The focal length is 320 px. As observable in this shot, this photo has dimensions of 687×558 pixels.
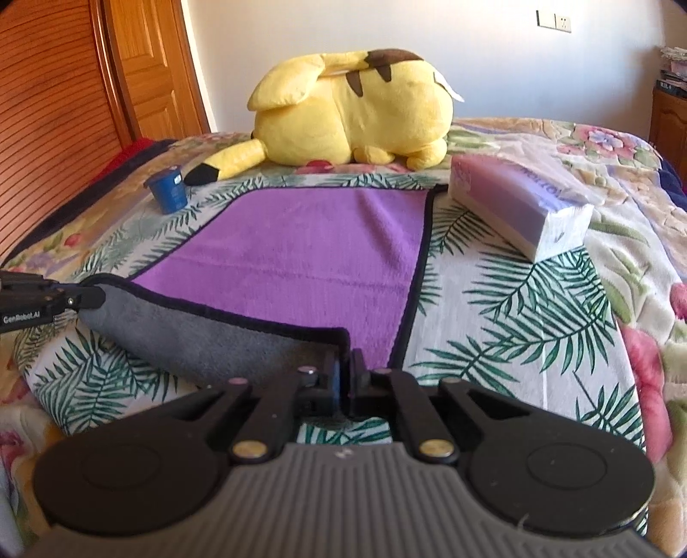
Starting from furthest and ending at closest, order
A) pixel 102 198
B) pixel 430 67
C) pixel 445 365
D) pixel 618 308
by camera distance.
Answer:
pixel 102 198
pixel 430 67
pixel 618 308
pixel 445 365

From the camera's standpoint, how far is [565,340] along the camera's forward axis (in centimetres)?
19.0

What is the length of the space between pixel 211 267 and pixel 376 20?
1.429 meters

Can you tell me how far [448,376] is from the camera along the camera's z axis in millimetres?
186

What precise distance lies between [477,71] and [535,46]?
32.2 cm

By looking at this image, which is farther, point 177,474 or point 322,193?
point 322,193

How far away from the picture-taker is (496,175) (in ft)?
0.908

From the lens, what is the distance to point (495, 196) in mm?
282

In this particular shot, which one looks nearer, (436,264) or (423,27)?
(436,264)

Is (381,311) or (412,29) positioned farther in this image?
(412,29)

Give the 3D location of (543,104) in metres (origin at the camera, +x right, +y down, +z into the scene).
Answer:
(0.907, -0.817, 1.080)

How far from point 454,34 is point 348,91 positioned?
104.1cm

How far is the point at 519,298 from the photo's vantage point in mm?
228

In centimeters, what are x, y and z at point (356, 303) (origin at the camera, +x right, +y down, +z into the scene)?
(0.8, 1.6, 24.2)

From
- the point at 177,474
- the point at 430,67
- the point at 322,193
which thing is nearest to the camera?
the point at 177,474

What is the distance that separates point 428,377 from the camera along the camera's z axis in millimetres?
188

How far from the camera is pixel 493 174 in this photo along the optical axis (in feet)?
0.917

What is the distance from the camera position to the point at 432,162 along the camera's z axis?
0.507 metres

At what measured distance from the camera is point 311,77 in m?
0.473

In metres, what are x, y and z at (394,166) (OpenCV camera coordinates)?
(0.086, -0.204, 0.530)

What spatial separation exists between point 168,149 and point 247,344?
0.897 metres

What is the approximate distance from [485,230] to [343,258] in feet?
0.498

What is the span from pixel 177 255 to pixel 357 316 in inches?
9.14
